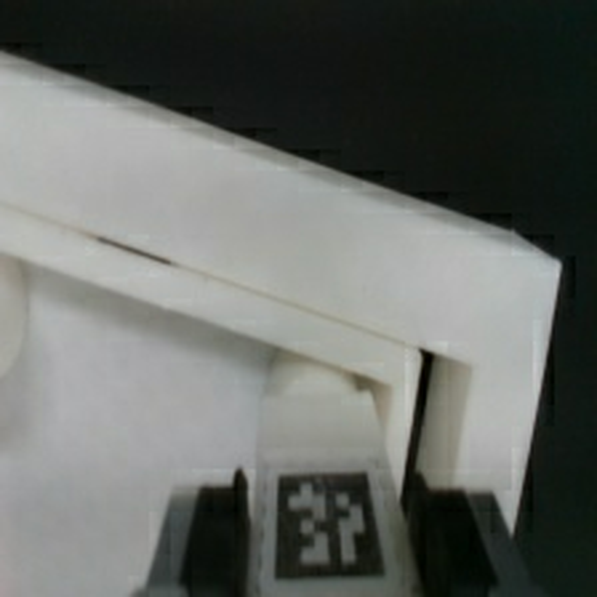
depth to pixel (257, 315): 12 centimeters
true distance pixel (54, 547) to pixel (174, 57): 11 centimeters
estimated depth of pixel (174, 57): 13 centimeters
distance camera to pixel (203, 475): 15 centimeters
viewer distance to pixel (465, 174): 14 centimeters
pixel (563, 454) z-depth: 15 centimeters
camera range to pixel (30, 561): 16 centimeters
